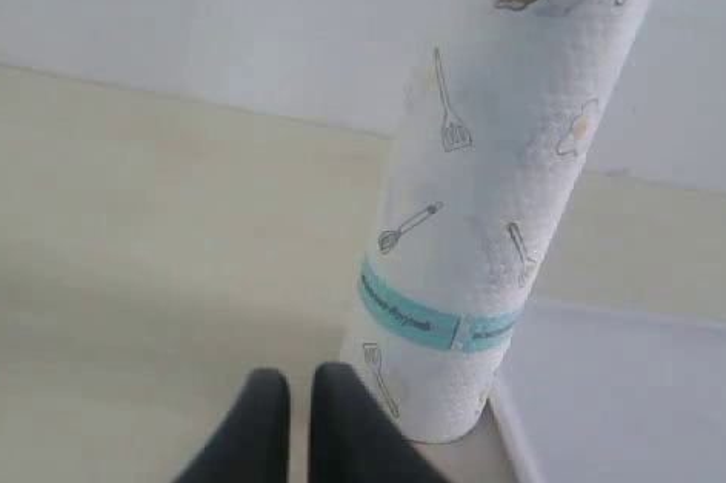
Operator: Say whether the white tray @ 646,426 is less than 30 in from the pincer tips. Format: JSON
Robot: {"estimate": true}
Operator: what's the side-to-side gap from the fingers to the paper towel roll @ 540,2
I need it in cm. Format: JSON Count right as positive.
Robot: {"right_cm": 8.1}
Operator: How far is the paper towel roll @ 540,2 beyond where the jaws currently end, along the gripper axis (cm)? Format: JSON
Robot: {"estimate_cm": 17.6}
